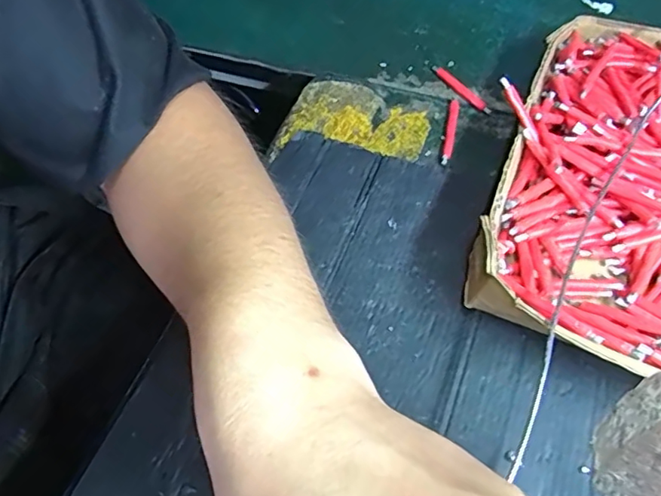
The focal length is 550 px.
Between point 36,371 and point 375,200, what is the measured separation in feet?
0.78

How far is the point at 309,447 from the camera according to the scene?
146 millimetres

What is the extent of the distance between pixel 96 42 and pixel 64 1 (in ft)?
0.06

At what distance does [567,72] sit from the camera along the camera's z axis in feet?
1.08

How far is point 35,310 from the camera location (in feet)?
1.20

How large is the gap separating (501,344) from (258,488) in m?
0.17

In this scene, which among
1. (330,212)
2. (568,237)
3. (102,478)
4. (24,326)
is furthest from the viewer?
(24,326)

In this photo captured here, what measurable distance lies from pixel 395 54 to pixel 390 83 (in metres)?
0.04

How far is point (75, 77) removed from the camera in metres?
0.24

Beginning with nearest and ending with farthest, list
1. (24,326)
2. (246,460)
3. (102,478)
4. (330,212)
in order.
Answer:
(246,460) < (102,478) < (330,212) < (24,326)

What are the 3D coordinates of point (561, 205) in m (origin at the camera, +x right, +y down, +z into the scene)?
(0.121, -0.022, 0.286)

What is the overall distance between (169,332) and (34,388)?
11.4 cm

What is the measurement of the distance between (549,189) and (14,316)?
0.34 metres

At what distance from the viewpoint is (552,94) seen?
32.2cm

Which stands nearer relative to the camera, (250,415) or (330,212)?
(250,415)

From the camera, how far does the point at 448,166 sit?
0.34 meters

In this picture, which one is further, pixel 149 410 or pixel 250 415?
pixel 149 410

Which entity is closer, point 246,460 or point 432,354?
point 246,460

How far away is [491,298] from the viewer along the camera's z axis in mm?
251

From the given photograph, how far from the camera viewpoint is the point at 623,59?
1.092ft

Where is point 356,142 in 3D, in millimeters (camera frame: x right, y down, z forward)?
(17, -69, 358)

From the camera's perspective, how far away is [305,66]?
16.22 inches

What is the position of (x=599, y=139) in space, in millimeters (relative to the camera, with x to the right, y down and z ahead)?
(144, -58, 292)
